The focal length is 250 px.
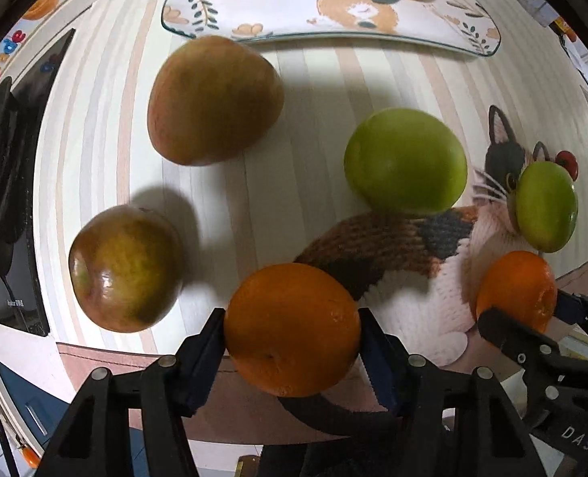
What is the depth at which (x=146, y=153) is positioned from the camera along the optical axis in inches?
5.25

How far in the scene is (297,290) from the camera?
0.306ft

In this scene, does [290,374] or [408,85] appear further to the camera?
[408,85]

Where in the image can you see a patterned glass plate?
(328, 30)

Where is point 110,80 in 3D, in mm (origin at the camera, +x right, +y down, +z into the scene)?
(-155, -137, 133)

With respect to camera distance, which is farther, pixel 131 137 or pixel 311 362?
pixel 131 137

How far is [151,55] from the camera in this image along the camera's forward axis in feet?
0.431

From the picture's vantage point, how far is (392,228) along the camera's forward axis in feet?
0.428

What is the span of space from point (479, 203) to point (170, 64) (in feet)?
0.617

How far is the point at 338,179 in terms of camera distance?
0.131 meters

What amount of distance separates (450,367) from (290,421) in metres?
0.119

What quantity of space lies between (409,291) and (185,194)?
14.3 centimetres

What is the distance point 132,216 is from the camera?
0.308 ft

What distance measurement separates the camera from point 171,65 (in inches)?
2.93

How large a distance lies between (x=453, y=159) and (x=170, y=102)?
4.55 inches

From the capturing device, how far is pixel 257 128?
0.100 metres

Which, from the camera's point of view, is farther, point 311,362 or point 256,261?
point 256,261

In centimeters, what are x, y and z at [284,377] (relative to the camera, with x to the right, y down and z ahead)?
(-0.4, 5.5, 8.7)
